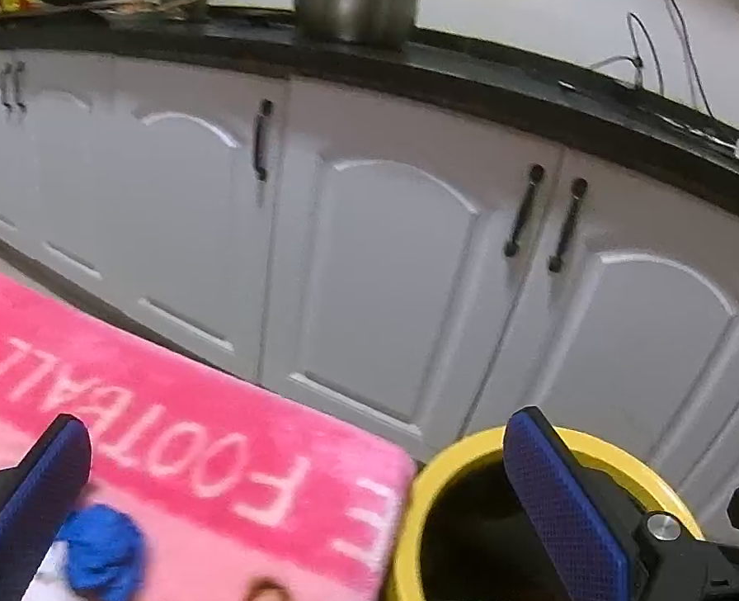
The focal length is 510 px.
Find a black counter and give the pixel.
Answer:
[457,63]

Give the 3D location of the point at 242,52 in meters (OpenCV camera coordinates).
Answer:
(-0.178, -0.365, 0.665)

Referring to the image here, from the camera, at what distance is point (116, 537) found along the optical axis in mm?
187

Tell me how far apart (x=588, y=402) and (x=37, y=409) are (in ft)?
2.273

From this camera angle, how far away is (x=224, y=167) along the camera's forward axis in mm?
781

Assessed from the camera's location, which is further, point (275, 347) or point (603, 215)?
point (275, 347)

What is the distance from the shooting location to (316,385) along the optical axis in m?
0.909

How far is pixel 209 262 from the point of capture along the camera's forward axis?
2.911ft

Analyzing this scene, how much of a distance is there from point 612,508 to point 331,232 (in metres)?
0.696

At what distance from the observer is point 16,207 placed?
44.36 inches

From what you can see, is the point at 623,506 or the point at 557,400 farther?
the point at 557,400

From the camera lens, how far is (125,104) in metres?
0.807

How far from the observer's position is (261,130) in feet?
2.341

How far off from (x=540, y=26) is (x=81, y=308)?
1.339m

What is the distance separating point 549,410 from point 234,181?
614 millimetres

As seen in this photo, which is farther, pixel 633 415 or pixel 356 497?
pixel 633 415

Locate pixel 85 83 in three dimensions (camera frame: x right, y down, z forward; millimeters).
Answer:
(-552, -434, 826)

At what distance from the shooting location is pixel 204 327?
3.197 ft
